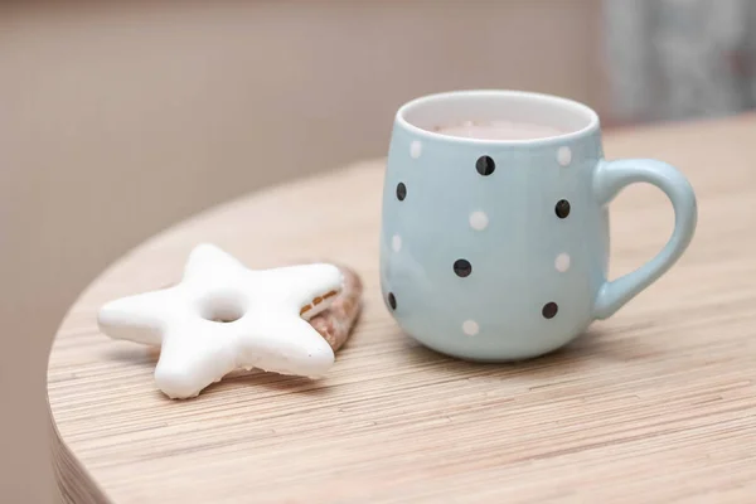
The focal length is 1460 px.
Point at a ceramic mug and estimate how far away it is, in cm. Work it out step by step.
Position in the image: (509, 227)
Opposite edges: (381, 240), (696, 207)
Span in the image = sqrt((696 - 381)**2 + (240 - 207)**2) = 317 px
Physical span ~ 12.3 cm
Depth = focal length * physical span / span in the image = 1460 * 12.3 / 317 = 56.6 cm
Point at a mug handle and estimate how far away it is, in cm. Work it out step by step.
Position in the image: (675, 242)
Opposite edges: (612, 314), (655, 160)
Span in the image = sqrt((655 - 612)**2 + (314 - 160)**2) = 160 px
Physical span ~ 6.2 cm
Depth = focal length * physical span / span in the image = 1460 * 6.2 / 160 = 56.6 cm
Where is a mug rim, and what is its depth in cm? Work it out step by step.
Position in the image: (508, 95)
Opposite edges: (397, 112), (599, 120)
Span in the image = sqrt((599 - 397)**2 + (120 - 112)**2) = 202 px
Physical span ~ 8.2 cm
Depth = focal length * physical span / span in the image = 1460 * 8.2 / 202 = 59.3 cm
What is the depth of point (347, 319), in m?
0.608
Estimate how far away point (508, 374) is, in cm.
57.7
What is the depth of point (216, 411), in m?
0.546
